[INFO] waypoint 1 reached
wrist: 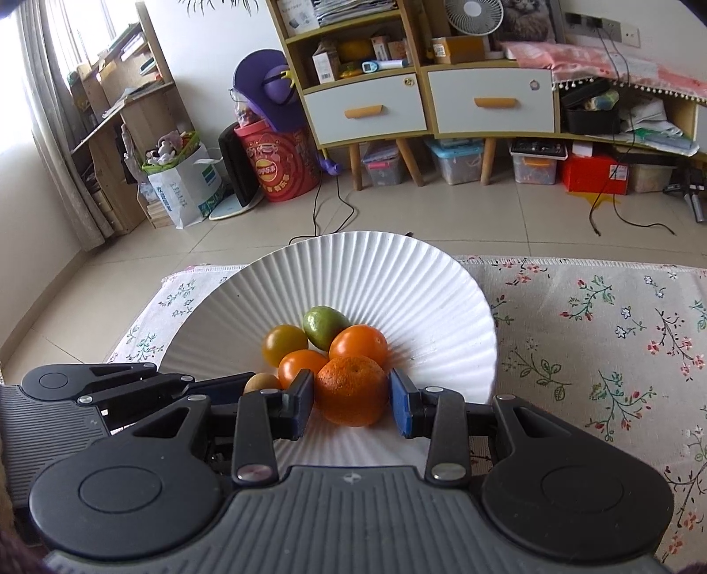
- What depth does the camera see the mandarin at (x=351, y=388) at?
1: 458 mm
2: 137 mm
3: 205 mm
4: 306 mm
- 2: 137 mm
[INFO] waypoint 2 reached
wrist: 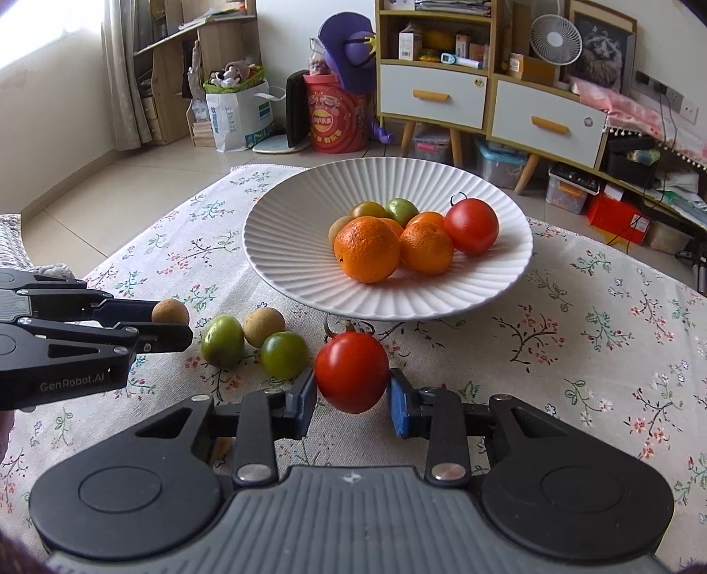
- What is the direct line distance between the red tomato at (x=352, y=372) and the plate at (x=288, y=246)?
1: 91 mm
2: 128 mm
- 2: 128 mm
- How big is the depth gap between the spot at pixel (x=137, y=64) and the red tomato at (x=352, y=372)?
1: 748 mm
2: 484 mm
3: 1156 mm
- 3: 1156 mm
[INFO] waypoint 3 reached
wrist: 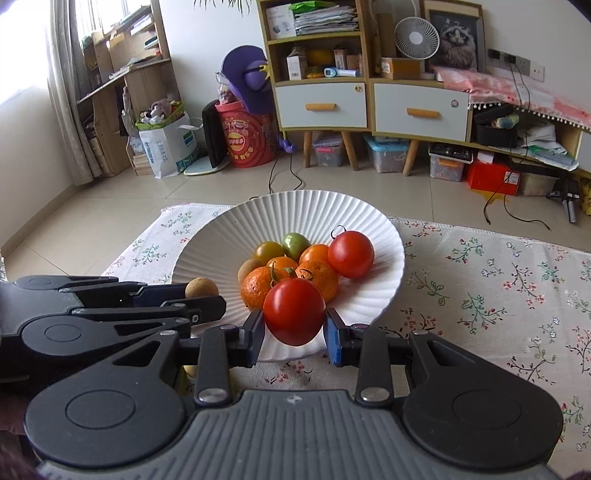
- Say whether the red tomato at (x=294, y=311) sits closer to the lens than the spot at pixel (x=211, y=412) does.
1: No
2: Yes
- 1: No
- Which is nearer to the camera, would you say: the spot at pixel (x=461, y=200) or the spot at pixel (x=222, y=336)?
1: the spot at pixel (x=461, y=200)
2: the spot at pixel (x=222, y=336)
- 2: the spot at pixel (x=222, y=336)
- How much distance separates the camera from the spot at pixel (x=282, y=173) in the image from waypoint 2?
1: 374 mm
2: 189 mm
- 1: 374 mm
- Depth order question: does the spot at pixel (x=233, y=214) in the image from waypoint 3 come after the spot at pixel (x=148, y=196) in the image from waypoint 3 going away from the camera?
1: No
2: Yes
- 1: No
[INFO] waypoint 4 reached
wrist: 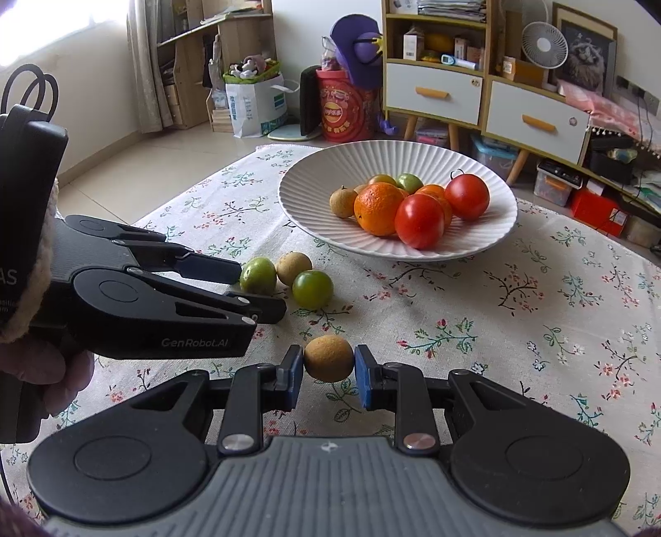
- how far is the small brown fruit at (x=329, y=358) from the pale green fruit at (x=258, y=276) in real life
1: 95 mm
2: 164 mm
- 1: 95 mm
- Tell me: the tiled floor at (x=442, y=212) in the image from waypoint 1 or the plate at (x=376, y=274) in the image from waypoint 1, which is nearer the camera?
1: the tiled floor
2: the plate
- 2: the plate
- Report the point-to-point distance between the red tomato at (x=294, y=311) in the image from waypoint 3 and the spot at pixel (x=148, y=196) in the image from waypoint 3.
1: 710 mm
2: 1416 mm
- 2: 1416 mm
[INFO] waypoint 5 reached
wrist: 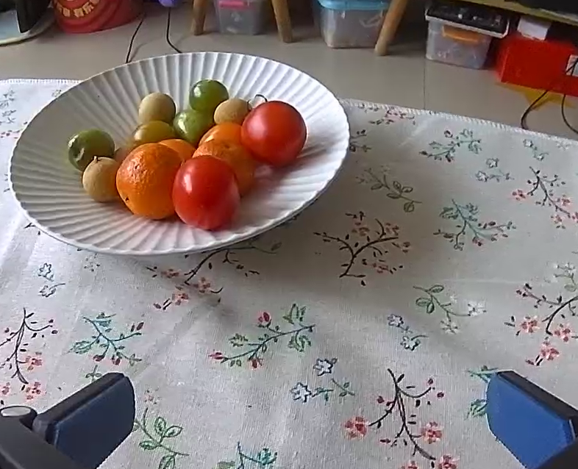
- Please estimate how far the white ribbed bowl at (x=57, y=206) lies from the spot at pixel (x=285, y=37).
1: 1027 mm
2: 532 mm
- 1: 1027 mm
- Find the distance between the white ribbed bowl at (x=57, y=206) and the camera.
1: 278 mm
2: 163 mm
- 1: 278 mm
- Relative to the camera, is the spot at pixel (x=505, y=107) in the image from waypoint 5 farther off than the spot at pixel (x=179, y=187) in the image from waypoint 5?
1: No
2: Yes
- 2: Yes
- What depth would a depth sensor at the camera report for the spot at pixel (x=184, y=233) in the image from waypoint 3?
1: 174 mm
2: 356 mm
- 2: 356 mm
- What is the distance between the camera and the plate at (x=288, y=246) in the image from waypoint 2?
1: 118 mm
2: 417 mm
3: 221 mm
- 3: 221 mm
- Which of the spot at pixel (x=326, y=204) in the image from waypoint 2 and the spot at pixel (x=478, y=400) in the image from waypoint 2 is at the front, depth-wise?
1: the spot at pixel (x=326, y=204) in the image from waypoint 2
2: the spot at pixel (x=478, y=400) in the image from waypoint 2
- 2: the spot at pixel (x=478, y=400) in the image from waypoint 2
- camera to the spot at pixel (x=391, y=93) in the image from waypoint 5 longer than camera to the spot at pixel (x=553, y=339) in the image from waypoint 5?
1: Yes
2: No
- 1: Yes
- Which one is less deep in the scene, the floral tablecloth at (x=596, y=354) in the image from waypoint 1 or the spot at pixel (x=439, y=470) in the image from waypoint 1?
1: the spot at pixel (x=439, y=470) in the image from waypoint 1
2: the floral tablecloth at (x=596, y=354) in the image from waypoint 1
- 1: the spot at pixel (x=439, y=470) in the image from waypoint 1
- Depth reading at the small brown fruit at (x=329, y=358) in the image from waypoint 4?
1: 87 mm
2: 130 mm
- 2: 130 mm
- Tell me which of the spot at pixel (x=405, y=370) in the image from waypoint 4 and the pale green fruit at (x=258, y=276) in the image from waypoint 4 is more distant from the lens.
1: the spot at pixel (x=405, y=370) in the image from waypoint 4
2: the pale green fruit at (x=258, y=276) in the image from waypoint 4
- 2: the pale green fruit at (x=258, y=276) in the image from waypoint 4
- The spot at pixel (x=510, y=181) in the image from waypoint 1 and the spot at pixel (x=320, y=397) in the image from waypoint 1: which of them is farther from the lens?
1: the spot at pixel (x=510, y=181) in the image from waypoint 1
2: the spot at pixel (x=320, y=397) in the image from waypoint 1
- 1: the spot at pixel (x=510, y=181) in the image from waypoint 1
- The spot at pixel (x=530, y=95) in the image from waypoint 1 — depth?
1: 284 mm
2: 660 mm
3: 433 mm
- 2: 660 mm
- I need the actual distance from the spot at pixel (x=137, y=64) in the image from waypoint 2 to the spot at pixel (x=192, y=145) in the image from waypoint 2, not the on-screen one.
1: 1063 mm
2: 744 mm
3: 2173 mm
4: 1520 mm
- 2: 744 mm
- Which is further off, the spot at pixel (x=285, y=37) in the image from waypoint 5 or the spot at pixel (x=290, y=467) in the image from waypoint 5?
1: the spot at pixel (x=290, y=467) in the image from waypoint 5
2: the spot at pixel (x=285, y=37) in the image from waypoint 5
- 2: the spot at pixel (x=285, y=37) in the image from waypoint 5
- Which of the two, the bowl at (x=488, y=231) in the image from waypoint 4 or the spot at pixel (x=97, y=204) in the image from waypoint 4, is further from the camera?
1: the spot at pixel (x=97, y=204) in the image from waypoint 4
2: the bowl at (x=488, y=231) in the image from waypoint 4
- 1: the spot at pixel (x=97, y=204) in the image from waypoint 4
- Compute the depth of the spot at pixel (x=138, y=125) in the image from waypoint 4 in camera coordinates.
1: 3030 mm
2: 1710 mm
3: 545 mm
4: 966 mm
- 2: 1710 mm
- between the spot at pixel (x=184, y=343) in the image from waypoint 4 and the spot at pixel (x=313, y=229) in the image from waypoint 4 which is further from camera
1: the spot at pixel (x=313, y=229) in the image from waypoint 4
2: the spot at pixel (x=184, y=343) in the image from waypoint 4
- 1: the spot at pixel (x=313, y=229) in the image from waypoint 4
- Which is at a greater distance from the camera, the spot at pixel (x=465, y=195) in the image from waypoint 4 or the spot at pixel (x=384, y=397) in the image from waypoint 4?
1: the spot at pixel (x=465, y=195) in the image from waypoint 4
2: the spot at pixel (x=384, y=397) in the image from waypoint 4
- 1: the spot at pixel (x=465, y=195) in the image from waypoint 4
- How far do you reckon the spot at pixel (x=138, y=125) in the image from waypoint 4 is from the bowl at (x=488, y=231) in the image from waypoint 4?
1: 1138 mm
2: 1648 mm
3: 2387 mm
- 3: 2387 mm
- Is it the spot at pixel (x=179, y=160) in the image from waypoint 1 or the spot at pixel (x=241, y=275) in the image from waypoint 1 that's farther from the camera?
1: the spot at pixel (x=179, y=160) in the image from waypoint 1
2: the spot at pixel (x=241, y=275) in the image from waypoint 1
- 1: the spot at pixel (x=179, y=160) in the image from waypoint 1
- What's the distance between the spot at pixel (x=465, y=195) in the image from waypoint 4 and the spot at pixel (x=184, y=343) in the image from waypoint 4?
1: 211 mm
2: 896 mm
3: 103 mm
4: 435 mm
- 1: 211 mm
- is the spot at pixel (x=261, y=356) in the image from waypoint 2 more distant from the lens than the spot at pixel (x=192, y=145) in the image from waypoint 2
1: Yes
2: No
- 2: No
